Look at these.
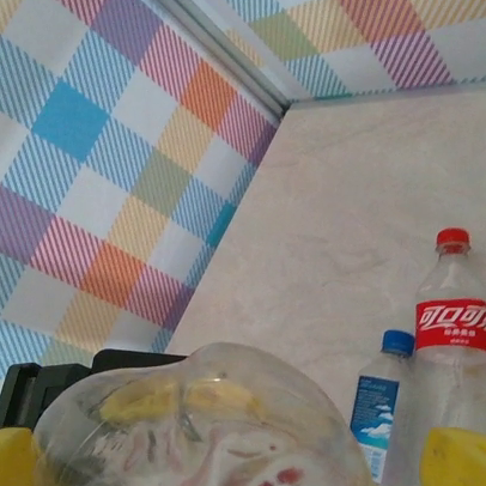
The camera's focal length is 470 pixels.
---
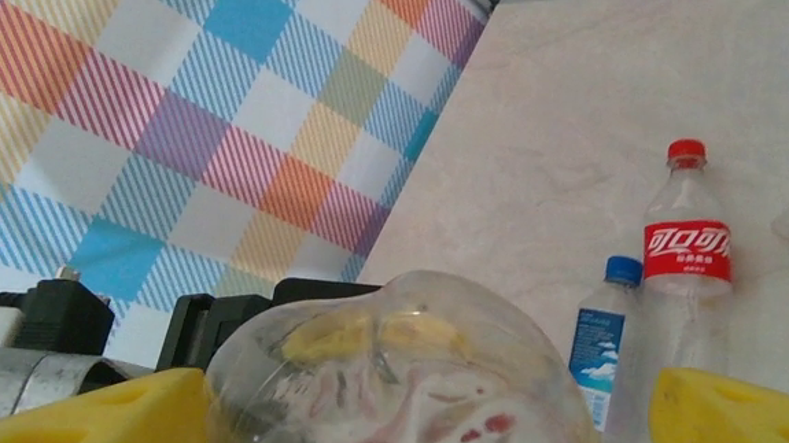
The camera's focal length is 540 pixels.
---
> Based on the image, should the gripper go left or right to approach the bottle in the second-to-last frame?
right
